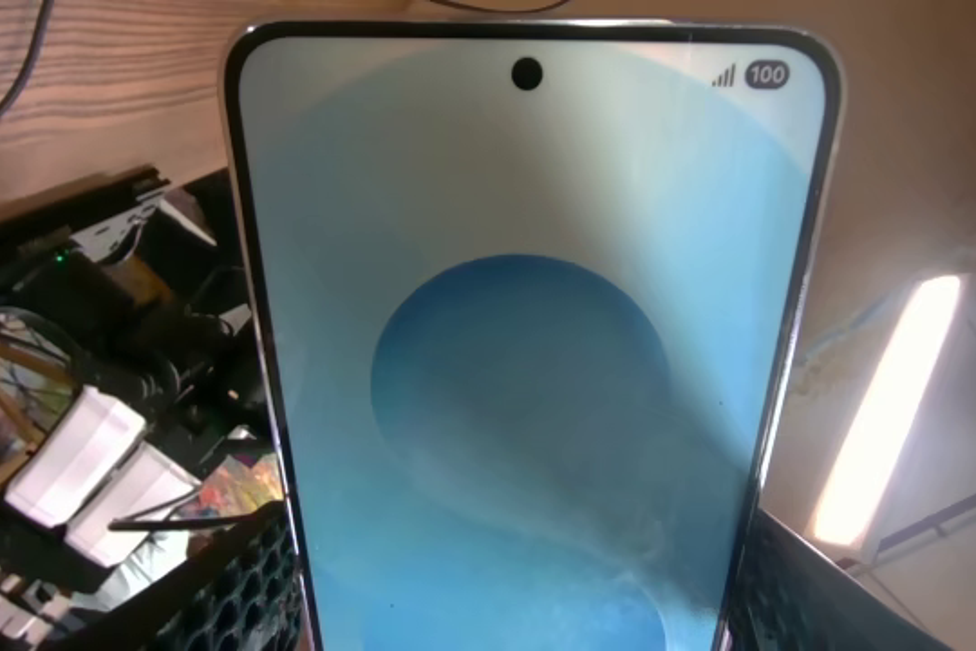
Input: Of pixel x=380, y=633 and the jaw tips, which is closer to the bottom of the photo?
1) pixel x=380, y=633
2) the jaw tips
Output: 1
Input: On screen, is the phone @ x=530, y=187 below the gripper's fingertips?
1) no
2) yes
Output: 1
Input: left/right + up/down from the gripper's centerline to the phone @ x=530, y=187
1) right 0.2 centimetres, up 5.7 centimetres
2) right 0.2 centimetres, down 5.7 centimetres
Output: 1
